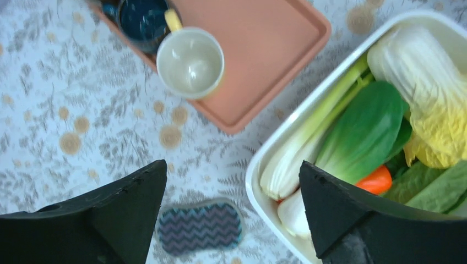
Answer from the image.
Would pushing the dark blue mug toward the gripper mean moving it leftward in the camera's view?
No.

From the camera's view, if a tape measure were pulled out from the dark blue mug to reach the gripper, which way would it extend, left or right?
Right.

